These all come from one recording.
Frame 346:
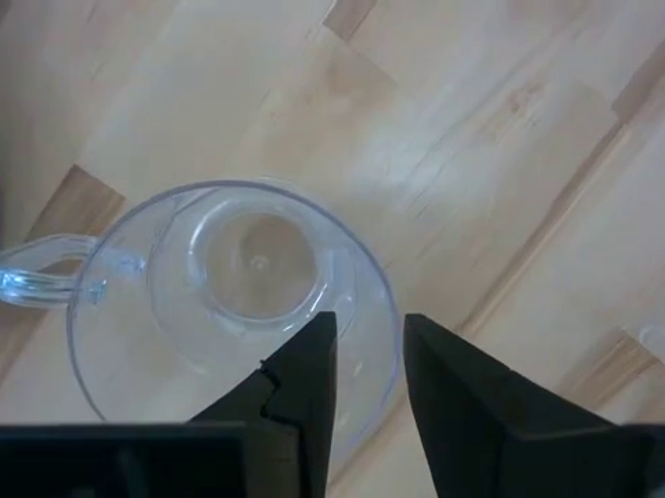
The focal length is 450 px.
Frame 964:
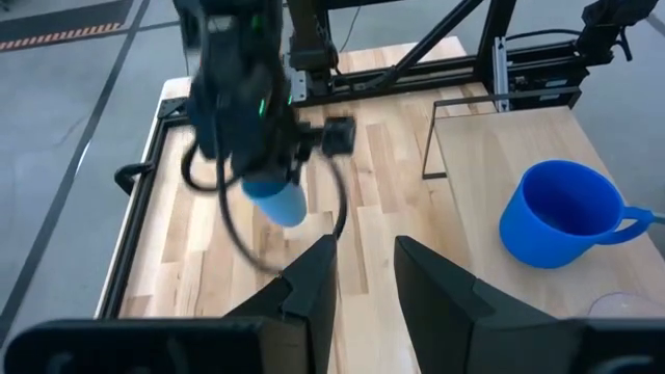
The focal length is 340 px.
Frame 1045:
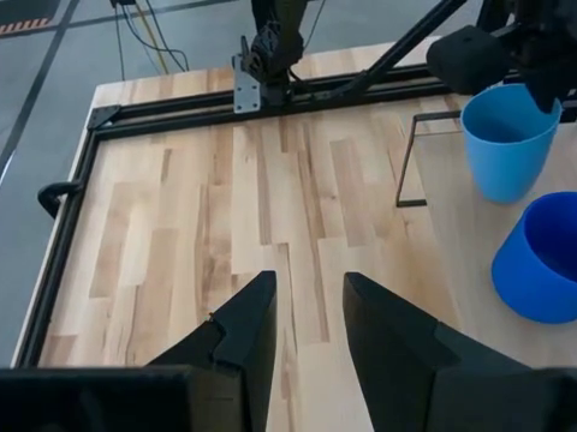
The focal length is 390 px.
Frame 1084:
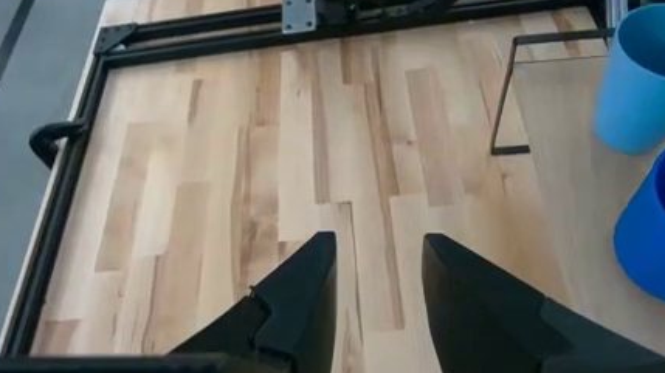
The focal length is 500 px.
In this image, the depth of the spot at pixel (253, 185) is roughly 636mm.
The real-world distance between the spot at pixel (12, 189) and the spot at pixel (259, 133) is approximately 1651mm.
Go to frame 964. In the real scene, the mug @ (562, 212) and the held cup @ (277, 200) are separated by 336mm, point to point.
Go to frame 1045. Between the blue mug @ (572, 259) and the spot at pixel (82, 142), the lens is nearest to the blue mug @ (572, 259).
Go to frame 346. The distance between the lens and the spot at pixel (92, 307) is 176mm.
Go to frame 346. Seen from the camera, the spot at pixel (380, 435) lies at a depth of 199mm.
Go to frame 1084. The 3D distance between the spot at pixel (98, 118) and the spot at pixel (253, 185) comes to 295mm.
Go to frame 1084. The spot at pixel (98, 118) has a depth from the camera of 750mm.
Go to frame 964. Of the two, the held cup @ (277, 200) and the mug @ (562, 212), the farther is the held cup.
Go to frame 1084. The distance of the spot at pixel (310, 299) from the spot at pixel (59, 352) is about 582mm.
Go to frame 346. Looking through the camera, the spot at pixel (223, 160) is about 172mm away.
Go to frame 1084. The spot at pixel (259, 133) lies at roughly 683mm from the camera.
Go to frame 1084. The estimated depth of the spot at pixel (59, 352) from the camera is 550mm.
